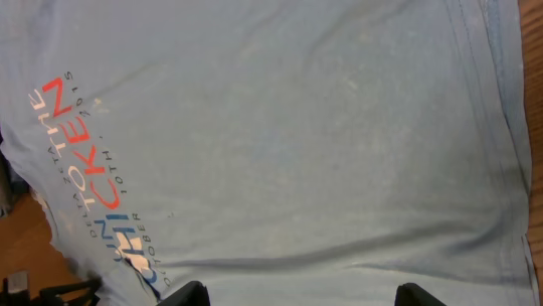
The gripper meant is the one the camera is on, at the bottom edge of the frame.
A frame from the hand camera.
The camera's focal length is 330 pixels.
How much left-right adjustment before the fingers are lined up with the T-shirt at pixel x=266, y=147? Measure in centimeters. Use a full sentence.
The left/right gap between the gripper fingers and the T-shirt measures 3.0 centimeters to the left.
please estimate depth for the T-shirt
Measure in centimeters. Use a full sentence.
The T-shirt appears at a camera distance of 28.2 centimeters.
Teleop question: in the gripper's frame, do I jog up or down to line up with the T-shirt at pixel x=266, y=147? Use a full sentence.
For pointing at the T-shirt at pixel x=266, y=147, the required vertical shift in the tool frame is down.
